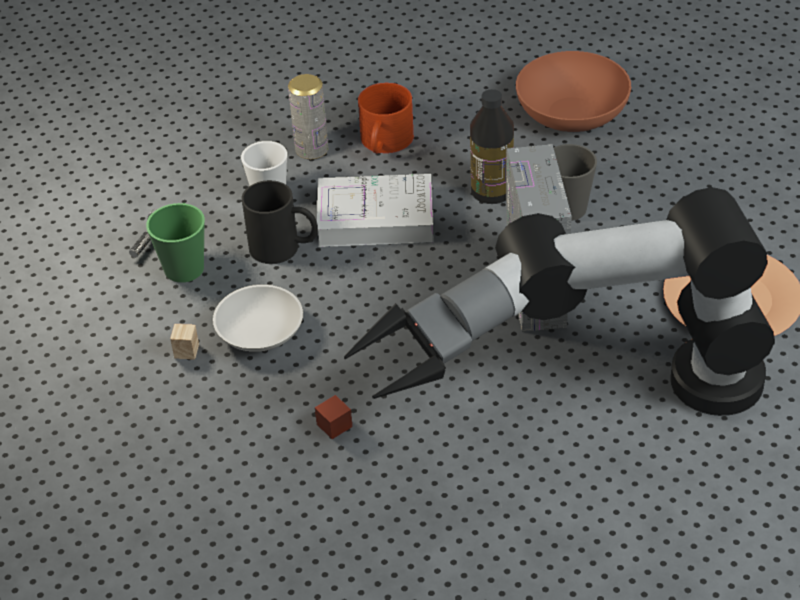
**Question:** In the real world, how wide is the bowl @ (258, 317) in feet?
**Answer:** 0.4ft

**Question:** If you stretched a string from the mug @ (273, 222) straight to the bowl @ (258, 317), how long would it be in feet?
**Answer:** 0.5ft

